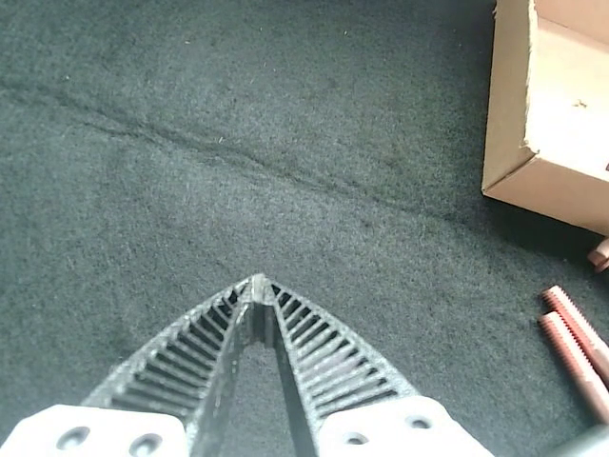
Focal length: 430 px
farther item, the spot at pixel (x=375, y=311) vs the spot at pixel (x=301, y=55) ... The spot at pixel (x=301, y=55).
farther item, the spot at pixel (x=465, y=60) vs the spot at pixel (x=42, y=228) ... The spot at pixel (x=465, y=60).
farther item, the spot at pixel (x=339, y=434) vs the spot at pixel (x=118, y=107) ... The spot at pixel (x=118, y=107).
